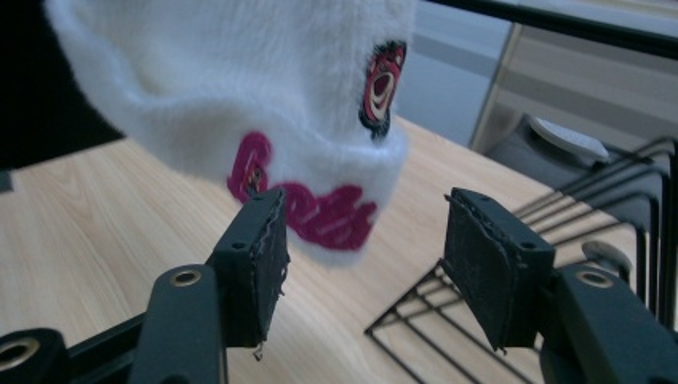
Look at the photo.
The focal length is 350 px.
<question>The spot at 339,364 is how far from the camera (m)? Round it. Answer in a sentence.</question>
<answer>The spot at 339,364 is at a depth of 0.27m.</answer>
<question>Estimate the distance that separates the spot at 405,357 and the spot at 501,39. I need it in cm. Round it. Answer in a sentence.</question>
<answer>The distance from the spot at 405,357 to the spot at 501,39 is 137cm.</answer>
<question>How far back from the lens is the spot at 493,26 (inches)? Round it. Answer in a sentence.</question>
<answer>From the lens, the spot at 493,26 is about 51in away.</answer>
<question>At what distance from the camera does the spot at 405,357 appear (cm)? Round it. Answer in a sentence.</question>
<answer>Looking through the camera, the spot at 405,357 is about 28cm away.</answer>
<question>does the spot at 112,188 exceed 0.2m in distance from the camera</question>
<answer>Yep</answer>
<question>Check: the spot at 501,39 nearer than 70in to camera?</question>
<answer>Yep</answer>
